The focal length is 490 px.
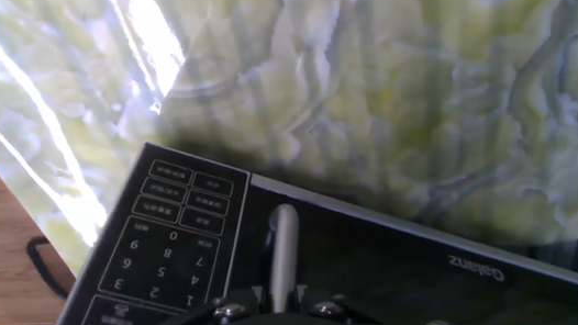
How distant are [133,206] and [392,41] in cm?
19.5

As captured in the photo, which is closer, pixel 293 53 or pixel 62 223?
pixel 293 53

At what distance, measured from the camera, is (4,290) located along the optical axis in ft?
7.052

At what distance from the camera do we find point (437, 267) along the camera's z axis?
36.4 centimetres

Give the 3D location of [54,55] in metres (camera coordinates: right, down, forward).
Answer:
(-0.161, -0.074, 0.344)

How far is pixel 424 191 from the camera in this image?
401 millimetres

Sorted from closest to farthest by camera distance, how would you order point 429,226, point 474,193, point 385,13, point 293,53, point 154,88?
1. point 385,13
2. point 293,53
3. point 154,88
4. point 474,193
5. point 429,226

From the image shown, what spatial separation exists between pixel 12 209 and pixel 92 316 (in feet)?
5.874

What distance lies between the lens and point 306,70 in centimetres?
33.8

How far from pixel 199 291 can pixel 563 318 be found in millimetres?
281

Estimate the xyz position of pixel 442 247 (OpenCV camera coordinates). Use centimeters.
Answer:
(11.7, 6.5, 38.0)

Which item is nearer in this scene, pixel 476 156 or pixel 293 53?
pixel 293 53

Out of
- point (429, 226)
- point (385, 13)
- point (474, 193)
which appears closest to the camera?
point (385, 13)

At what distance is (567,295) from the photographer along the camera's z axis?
0.391 meters

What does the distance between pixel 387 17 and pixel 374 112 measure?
72 millimetres

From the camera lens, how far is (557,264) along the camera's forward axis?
1.450ft

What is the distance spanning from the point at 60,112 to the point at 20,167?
74 mm

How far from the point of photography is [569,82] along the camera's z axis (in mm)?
329

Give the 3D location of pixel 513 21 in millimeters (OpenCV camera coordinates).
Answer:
(138, -87, 306)

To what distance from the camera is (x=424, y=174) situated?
1.277 ft

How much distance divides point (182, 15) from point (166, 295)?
173 mm

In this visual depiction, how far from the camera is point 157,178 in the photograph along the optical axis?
0.332m

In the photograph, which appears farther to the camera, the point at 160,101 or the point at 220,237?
the point at 160,101
